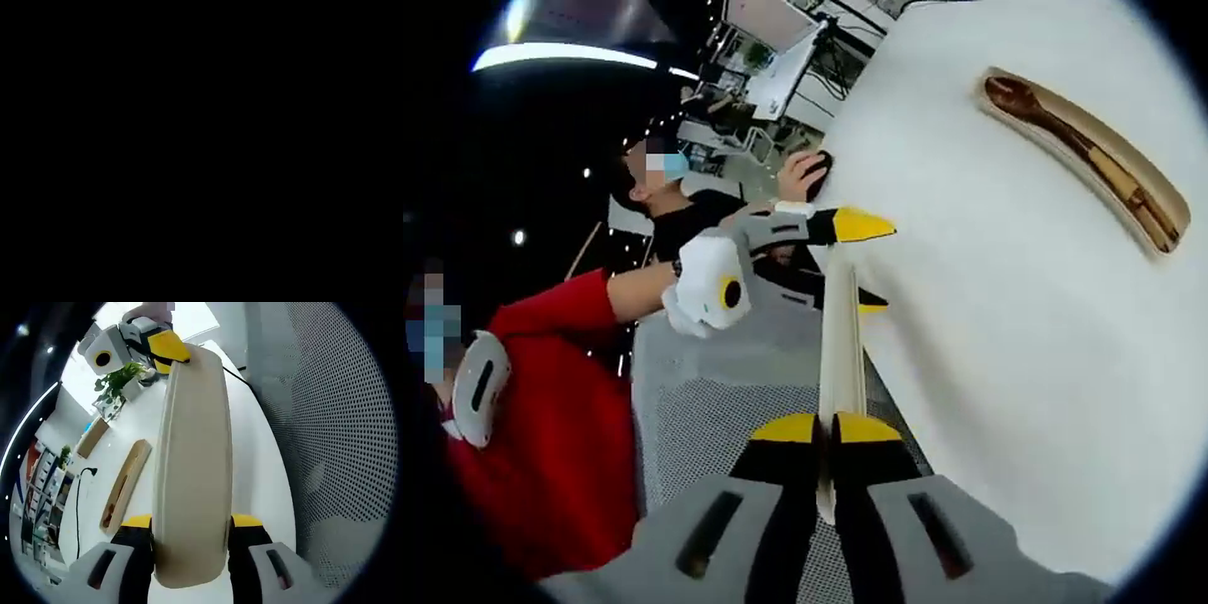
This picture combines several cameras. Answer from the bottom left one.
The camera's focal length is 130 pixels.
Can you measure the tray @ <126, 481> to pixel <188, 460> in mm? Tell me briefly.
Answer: Between the tray @ <126, 481> and pixel <188, 460>, the distance is 216mm.
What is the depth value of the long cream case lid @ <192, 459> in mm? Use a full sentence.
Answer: From the lens, the long cream case lid @ <192, 459> is about 84mm away.
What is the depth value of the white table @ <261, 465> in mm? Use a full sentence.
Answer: Seen from the camera, the white table @ <261, 465> lies at a depth of 159mm.
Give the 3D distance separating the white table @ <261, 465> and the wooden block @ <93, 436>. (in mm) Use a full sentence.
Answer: Measured point to point, the white table @ <261, 465> and the wooden block @ <93, 436> are 958mm apart.
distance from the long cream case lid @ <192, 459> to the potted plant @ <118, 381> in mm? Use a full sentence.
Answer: The straight-line distance between the long cream case lid @ <192, 459> and the potted plant @ <118, 381> is 964mm.
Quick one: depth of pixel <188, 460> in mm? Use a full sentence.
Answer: From where the picture was taken, pixel <188, 460> is about 83mm away.
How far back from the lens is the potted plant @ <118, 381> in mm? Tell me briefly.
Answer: The scene depth at the potted plant @ <118, 381> is 707mm.
